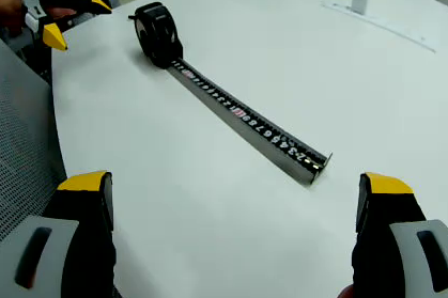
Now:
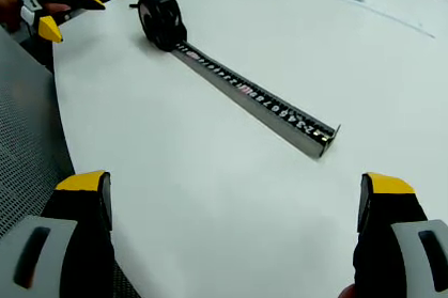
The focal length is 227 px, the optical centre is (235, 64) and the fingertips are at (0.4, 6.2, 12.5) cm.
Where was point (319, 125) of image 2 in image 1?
[310, 152]
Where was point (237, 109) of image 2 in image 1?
[231, 132]
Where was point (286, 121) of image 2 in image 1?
[277, 147]
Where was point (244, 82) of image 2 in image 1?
[237, 105]
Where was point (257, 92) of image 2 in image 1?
[250, 115]
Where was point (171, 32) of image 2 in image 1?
[167, 49]
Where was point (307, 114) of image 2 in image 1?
[299, 141]
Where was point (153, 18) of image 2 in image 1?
[149, 35]
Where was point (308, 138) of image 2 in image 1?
[299, 166]
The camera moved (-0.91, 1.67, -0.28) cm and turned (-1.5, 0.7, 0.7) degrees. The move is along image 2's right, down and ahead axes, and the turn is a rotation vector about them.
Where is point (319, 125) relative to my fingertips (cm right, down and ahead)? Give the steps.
In image 1: (310, 152)
Lens distortion: too large to triangulate
Estimated depth ≈ 18.2 cm
Right of the camera ≈ 7.2 cm
Down from the camera ≈ 5.3 cm
Offset = (right, down, depth) - fingertips = (7.2, 5.3, 18.2) - (0.4, 6.2, 12.5) = (6.8, -0.9, 5.7) cm
Would closing now pinch that exact spot? no
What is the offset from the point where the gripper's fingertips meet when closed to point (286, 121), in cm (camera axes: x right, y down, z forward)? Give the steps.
In image 1: (277, 147)
Lens distortion: too large to triangulate
Estimated depth ≈ 19.2 cm
Right of the camera ≈ 4.4 cm
Down from the camera ≈ 5.0 cm
Offset = (right, down, depth) - fingertips = (4.4, 5.0, 19.2) - (0.4, 6.2, 12.5) = (4.0, -1.2, 6.7) cm
Would closing now pinch that exact spot? no
